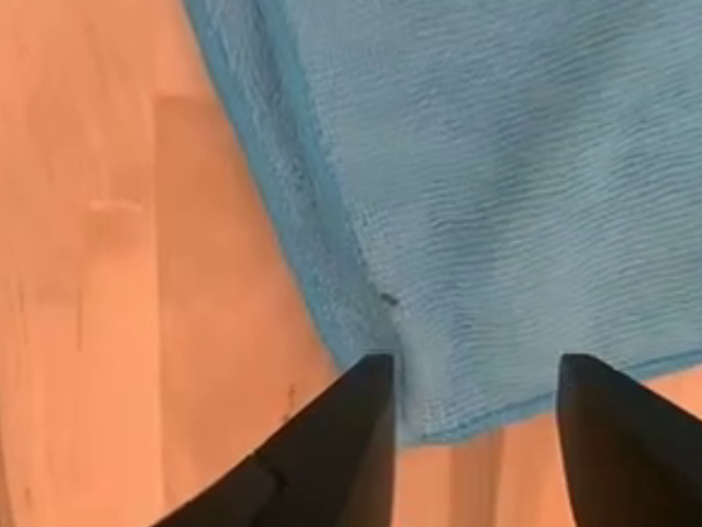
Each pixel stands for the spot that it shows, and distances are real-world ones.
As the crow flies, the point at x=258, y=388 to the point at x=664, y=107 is 13 centimetres.
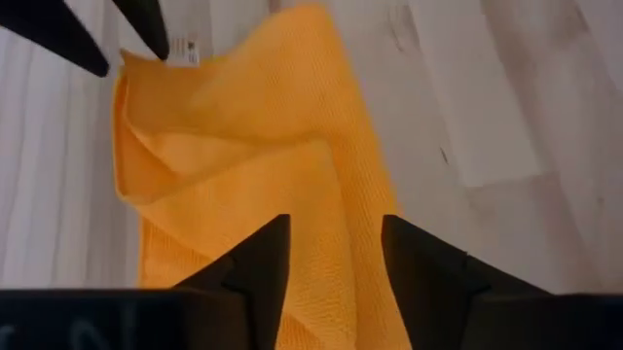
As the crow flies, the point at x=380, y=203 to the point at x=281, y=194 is 5 centimetres.
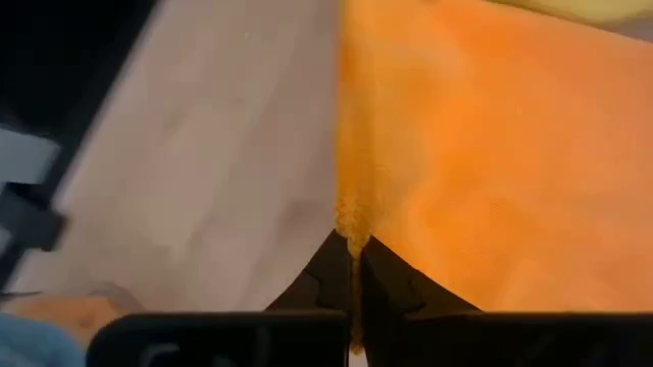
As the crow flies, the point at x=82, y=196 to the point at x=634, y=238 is 32 centimetres.
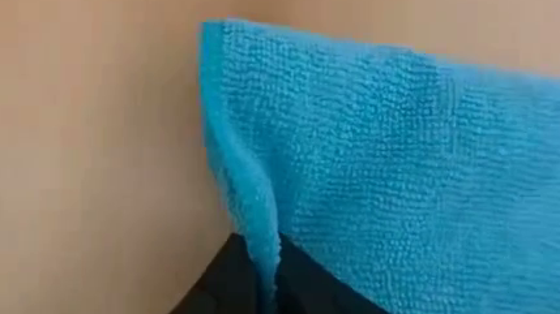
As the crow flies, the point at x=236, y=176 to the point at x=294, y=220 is 2 centimetres.
